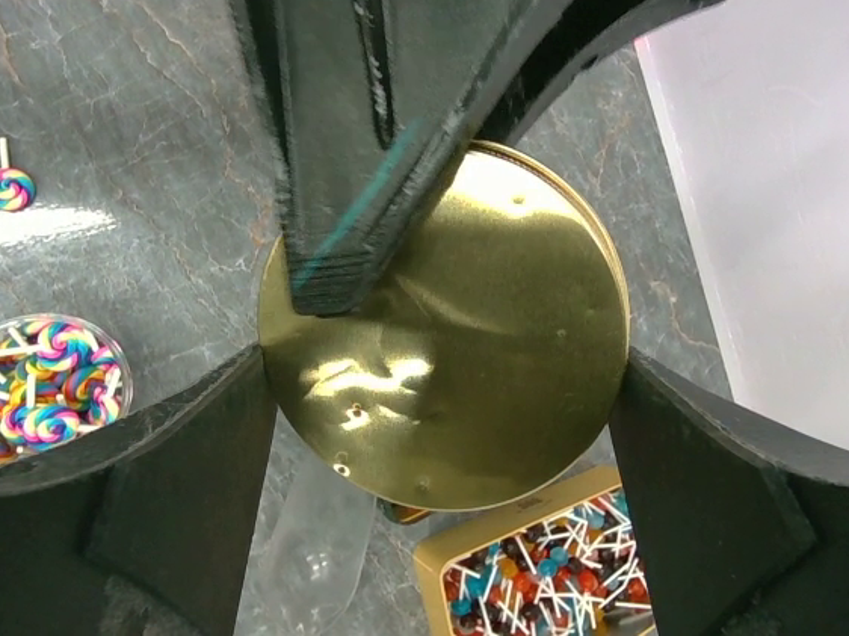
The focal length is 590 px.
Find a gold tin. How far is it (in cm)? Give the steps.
Pixel: (469, 382)
Opposite edges: (291, 422), (618, 259)
Apparent span = sqrt((618 - 291)^2 + (422 - 259)^2) = 365 px
Physical span: about 8.1 cm
Distance = focal length * physical span / apparent span = 590 * 8.1 / 365 = 13.1 cm
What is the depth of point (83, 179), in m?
0.370
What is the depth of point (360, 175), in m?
0.112
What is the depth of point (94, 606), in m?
0.070
